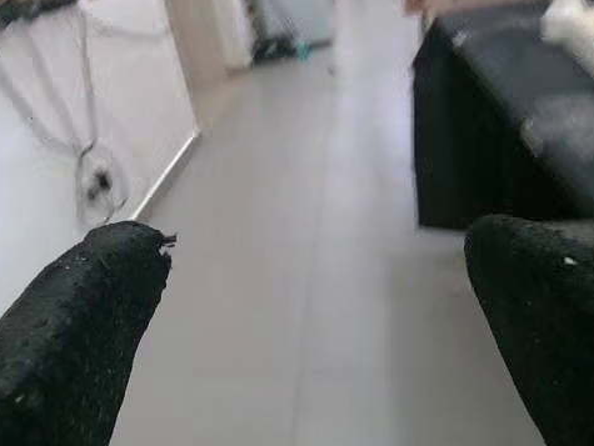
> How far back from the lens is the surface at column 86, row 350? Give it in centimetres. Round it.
7 centimetres
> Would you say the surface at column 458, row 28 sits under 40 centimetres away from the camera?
No
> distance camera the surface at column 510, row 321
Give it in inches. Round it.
4 inches
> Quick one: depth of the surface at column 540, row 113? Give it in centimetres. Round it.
52 centimetres
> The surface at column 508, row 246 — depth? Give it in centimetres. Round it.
9 centimetres
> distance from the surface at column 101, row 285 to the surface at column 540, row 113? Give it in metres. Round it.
0.54 metres
